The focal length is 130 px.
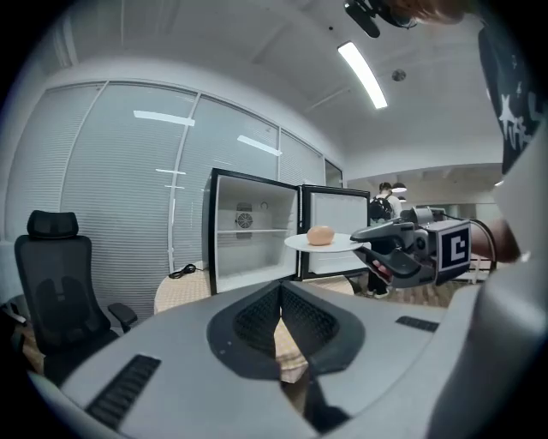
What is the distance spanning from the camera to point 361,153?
2694 millimetres

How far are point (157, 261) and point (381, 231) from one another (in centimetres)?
133.5

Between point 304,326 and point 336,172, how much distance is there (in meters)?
3.329

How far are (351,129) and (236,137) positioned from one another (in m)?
3.318

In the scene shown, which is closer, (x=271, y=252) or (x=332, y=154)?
(x=271, y=252)

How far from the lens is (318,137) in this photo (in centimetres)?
226.1

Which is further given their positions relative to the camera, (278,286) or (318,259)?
(318,259)

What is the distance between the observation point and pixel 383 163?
7.657 ft

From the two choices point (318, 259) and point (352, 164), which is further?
point (352, 164)

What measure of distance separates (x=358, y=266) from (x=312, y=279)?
24.7 centimetres

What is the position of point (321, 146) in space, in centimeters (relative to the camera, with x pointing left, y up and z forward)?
(-91.8, 145.3, 230.6)

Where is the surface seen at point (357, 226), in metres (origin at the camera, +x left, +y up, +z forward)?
(-0.436, -0.042, 0.622)

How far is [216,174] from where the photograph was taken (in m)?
0.414

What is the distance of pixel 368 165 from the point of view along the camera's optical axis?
258.8cm

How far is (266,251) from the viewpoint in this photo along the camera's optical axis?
30.15 inches

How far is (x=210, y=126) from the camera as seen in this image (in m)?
1.053

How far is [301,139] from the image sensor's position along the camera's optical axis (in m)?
1.883
